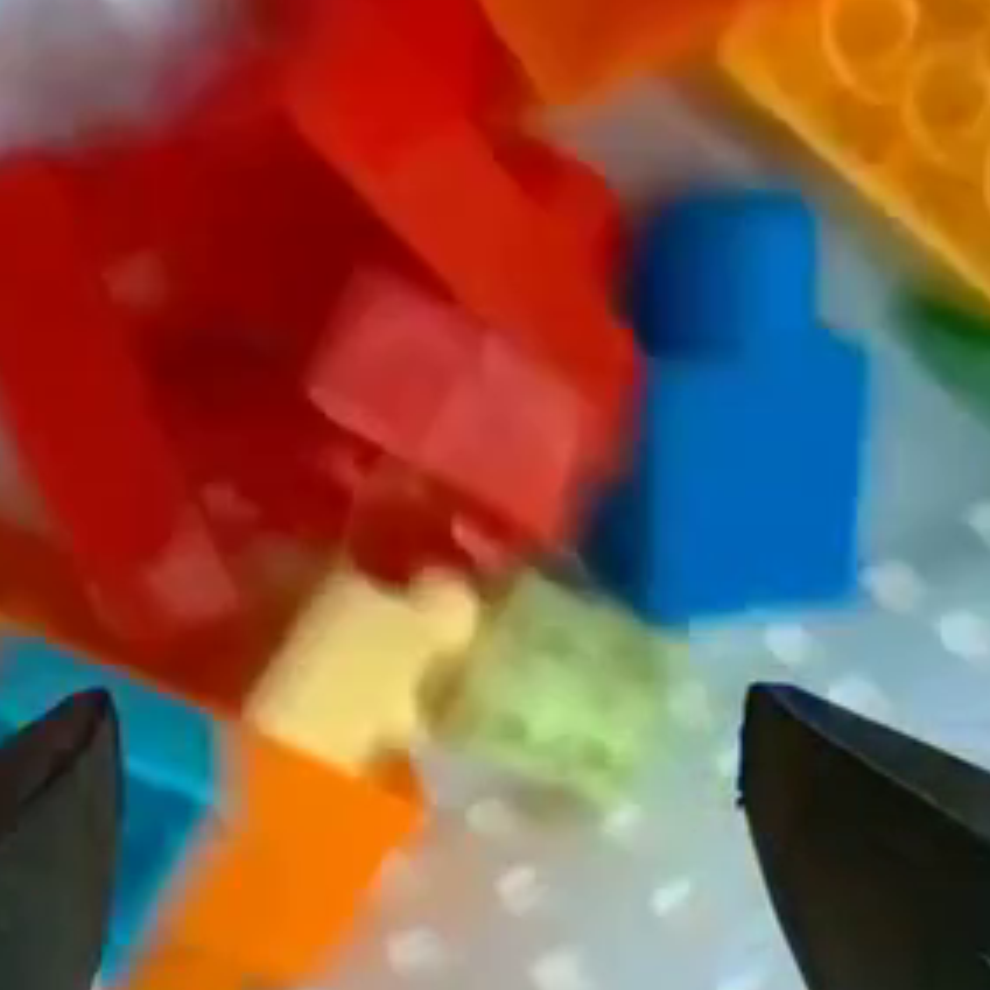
Where along the depth axis is the small blue brick near 722,536, counting from the camera? A rough figure will do.
Answer:
Roughly 16 centimetres
What is the maximum extent of the small blue brick near 722,536? A rough figure will do.
Answer:
Roughly 6 centimetres
